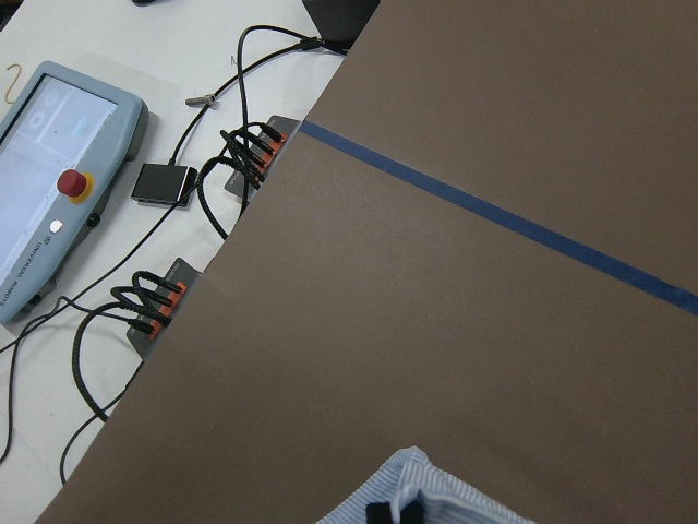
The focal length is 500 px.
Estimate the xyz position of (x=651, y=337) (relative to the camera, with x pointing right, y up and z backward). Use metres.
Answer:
(0.160, -0.041, -0.268)

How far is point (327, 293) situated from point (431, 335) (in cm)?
7.7

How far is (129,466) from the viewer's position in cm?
35.0

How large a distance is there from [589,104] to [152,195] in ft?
1.44

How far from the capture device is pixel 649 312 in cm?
27.2

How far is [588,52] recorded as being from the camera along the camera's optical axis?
0.33 m

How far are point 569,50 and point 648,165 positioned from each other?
0.323 feet

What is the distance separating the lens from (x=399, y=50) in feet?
1.27

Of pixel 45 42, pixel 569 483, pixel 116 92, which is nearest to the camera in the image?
pixel 569 483

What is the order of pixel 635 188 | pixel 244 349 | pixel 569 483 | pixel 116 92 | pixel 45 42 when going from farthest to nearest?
1. pixel 45 42
2. pixel 116 92
3. pixel 244 349
4. pixel 635 188
5. pixel 569 483

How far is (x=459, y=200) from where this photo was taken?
330 millimetres

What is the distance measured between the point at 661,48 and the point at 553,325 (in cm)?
19.2

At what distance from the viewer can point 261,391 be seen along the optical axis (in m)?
0.34

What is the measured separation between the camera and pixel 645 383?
0.26m

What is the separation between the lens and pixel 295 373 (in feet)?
1.09

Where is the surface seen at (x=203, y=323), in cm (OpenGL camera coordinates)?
(-10.7, -4.6, -36.8)

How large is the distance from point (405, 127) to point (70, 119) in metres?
0.46

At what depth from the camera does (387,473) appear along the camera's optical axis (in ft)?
0.65

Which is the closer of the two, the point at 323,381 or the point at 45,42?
the point at 323,381

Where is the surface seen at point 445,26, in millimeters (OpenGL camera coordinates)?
(72, 176, -379)

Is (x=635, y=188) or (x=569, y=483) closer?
(x=569, y=483)

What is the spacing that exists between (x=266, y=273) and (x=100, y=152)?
335 millimetres

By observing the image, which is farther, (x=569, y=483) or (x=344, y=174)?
(x=344, y=174)
